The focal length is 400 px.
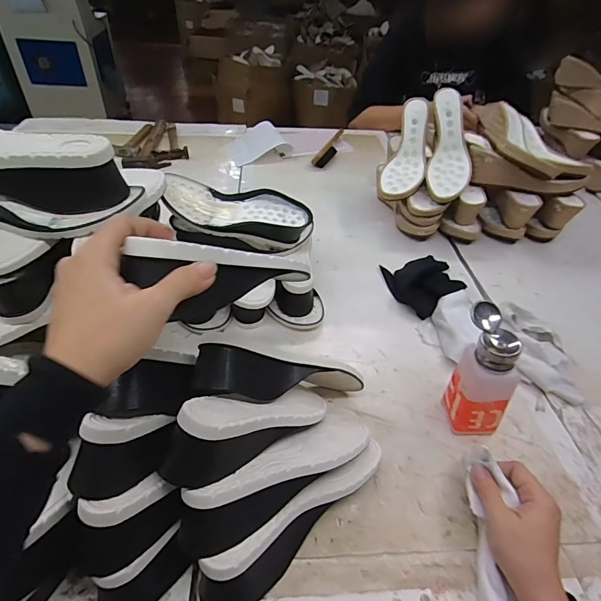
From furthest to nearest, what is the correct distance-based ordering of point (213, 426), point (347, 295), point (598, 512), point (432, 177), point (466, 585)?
point (432, 177) → point (347, 295) → point (598, 512) → point (466, 585) → point (213, 426)

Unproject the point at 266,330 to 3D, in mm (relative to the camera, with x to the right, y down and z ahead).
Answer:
(-51, 45, 601)

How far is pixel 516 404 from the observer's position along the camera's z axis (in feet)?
1.712

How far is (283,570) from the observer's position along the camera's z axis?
1.233 feet

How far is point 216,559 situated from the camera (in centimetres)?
32.9

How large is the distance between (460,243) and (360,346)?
35.9 cm

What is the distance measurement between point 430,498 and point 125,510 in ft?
1.004

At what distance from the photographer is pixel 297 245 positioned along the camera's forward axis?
2.096 feet

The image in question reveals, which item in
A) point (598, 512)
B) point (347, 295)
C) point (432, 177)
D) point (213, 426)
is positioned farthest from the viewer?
point (432, 177)

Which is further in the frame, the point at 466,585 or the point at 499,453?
the point at 499,453

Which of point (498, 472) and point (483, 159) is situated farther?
point (483, 159)

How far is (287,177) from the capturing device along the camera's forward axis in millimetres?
991

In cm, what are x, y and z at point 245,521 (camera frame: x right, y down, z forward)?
(-4.9, 19.7, 35.9)

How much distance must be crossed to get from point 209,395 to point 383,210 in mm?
651

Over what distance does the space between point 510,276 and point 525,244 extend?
0.140 metres

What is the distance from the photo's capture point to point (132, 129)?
1156mm

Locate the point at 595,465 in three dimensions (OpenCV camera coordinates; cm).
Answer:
(34.5, 19.3, 47.0)

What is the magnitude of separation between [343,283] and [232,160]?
21.52 inches

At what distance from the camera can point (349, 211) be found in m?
0.887

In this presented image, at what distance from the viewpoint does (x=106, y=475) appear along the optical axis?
0.329 m

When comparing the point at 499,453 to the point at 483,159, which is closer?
the point at 499,453

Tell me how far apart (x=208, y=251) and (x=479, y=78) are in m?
1.250

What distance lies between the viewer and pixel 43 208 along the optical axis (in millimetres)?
409
